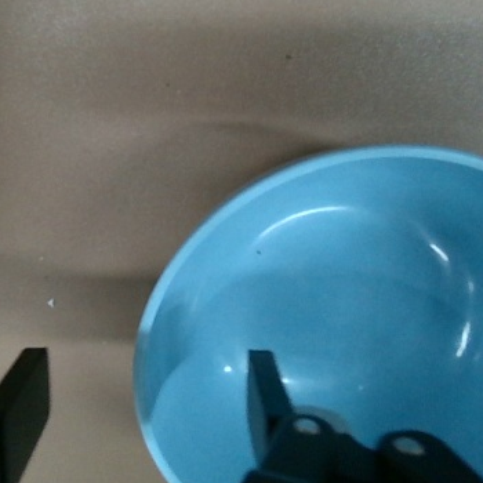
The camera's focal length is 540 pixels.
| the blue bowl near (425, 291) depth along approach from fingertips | 2.9 centimetres |
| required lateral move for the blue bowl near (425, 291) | right |
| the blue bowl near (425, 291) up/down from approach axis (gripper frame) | 2.4 centimetres up |
